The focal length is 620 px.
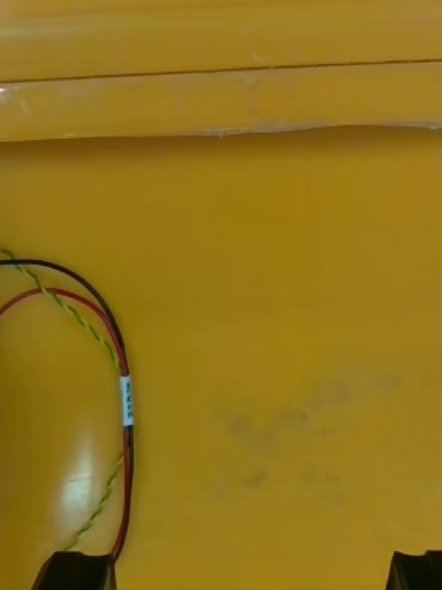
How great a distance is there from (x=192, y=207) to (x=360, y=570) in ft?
0.630

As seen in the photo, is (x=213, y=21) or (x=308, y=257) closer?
(x=213, y=21)

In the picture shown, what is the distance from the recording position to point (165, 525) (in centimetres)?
29.3

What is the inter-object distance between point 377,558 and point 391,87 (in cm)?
22.7

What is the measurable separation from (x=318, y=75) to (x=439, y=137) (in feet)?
0.280

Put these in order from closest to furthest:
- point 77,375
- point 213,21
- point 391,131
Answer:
point 213,21 < point 391,131 < point 77,375

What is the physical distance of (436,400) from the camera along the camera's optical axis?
0.258m

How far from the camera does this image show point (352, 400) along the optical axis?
261 millimetres

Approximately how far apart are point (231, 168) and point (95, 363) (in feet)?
0.331

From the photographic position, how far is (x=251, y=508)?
28.5 cm

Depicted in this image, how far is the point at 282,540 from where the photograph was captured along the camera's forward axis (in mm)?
291

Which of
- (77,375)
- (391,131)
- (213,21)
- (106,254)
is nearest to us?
(213,21)

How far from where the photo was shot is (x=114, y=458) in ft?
0.921

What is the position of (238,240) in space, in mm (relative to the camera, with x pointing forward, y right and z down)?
(239, 7, -21)

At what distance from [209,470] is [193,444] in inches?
0.61

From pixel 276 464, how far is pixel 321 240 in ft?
0.346

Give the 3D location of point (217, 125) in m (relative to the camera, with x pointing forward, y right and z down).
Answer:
(0.161, -0.001, -0.045)

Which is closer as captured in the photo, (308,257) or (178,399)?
(308,257)

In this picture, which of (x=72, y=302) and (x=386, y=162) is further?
(x=72, y=302)

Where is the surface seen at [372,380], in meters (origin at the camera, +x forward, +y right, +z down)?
(0.257, 0.064, 0.036)

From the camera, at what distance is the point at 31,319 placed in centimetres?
25.8

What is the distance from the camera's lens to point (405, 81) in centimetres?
15.3

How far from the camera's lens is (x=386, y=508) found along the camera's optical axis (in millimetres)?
280
